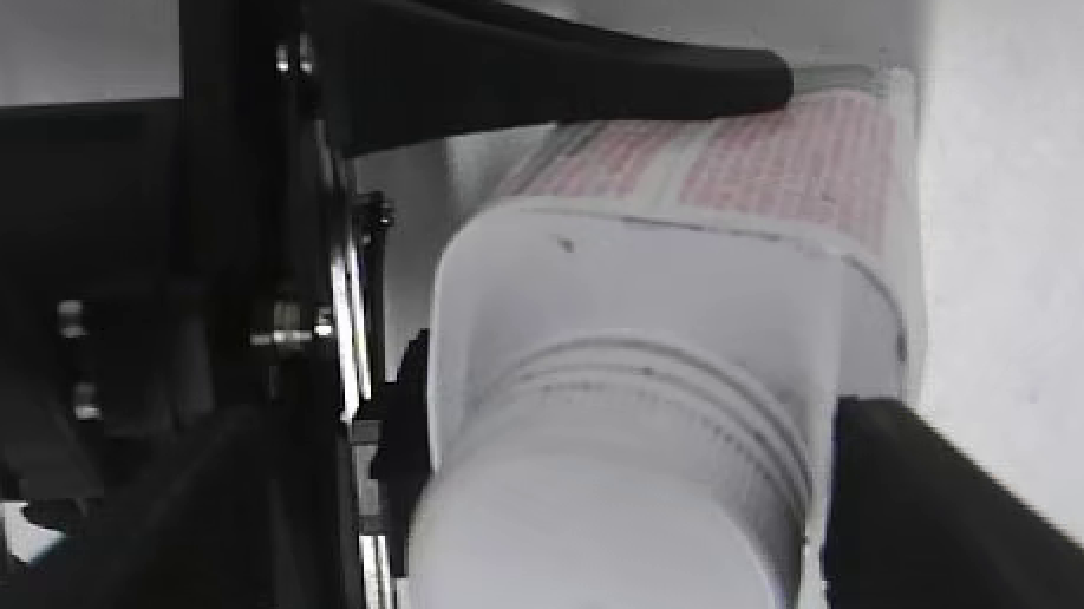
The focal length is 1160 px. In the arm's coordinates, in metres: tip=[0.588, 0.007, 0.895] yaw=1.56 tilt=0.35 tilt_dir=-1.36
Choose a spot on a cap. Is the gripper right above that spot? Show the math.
Cap: at (608, 586)
Going straight down, the gripper lands at: (551, 490)
Error right in the picture ≈ 0.010 m
Error up in the picture ≈ 0.004 m
Picture right, in the arm's axes = (cos(yaw), sin(yaw)) = (cos(1.56), sin(1.56)) = (0.011, 1.000)
Picture up, in the arm's axes = (-sin(yaw), cos(yaw)) = (-1.000, 0.011)
Move = error right · picture right + error up · picture up = 0.010 · (0.011, 1.000) + 0.004 · (-1.000, 0.011) = (-0.004, 0.010) m
Target = tip + move = (0.588, 0.007) + (-0.004, 0.010) = (0.584, 0.017) m
Distance to move = √((-0.004)² + 0.010²) = 0.011 m
Lined up (within 0.02 m)? 0.011 < 0.02, so yes
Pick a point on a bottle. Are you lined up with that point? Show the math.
Bottle: at (712, 230)
Going straight down, the gripper lands at: (551, 490)
Error right in the picture ≈ 0.011 m
Error up in the picture ≈ 0.023 m
Picture right, in the arm's axes = (cos(yaw), sin(yaw)) = (cos(1.56), sin(1.56)) = (0.011, 1.000)
Picture up, in the arm's axes = (-sin(yaw), cos(yaw)) = (-1.000, 0.011)
Move = error right · picture right + error up · picture up = 0.011 · (0.011, 1.000) + 0.023 · (-1.000, 0.011) = (-0.023, 0.011) m
Target = tip + move = (0.588, 0.007) + (-0.023, 0.011) = (0.565, 0.018) m
Distance to move = √((-0.023)² + 0.011²) = 0.025 m
Lined up (within 0.02 m)? 0.025 ≥ 0.02, so no
